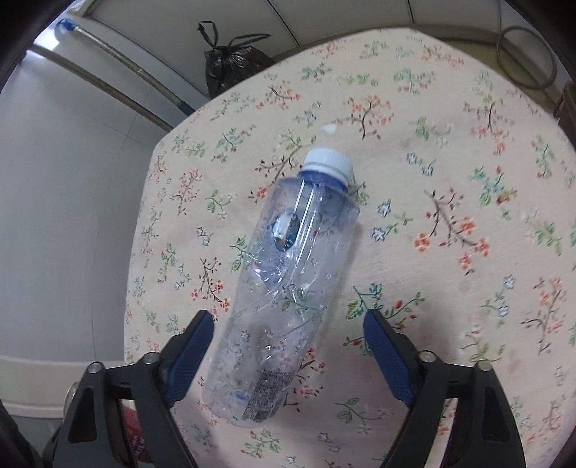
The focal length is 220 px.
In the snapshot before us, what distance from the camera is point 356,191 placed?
148 millimetres

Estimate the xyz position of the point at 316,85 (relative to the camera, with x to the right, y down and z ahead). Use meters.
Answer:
(0.029, -0.174, 0.182)

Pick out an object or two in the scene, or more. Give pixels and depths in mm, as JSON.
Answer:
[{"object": "bottle", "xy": [292, 284], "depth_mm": 109}]

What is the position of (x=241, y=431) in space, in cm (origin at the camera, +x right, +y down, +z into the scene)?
(-4.4, 16.4, 15.1)

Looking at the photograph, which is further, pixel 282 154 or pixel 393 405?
pixel 282 154

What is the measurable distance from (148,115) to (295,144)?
0.448 metres

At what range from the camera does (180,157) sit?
9.70 inches

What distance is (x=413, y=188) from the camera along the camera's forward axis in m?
0.130

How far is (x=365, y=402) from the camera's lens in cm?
11.7

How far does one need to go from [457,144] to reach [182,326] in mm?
298

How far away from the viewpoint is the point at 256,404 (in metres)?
0.101

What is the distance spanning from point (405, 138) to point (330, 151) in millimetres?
70

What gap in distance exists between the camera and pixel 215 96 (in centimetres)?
49.0

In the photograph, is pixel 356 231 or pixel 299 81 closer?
pixel 356 231

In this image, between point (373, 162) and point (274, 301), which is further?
point (373, 162)

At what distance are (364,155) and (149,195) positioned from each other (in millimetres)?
285

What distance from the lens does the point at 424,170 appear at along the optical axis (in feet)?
0.417

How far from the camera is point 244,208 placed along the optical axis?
187 millimetres
